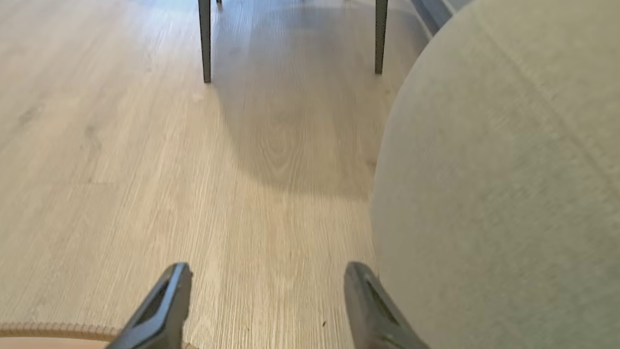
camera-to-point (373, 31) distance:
1.031 m
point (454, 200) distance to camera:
0.246 m
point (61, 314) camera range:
0.442 m
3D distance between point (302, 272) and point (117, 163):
0.405 m
